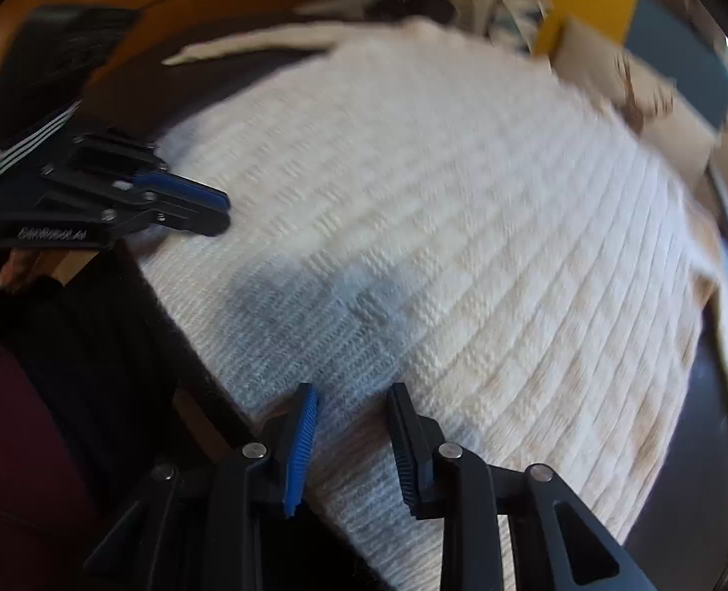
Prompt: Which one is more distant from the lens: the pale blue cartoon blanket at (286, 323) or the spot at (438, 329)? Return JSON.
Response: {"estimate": null}

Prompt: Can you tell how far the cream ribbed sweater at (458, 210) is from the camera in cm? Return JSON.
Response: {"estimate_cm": 17.2}

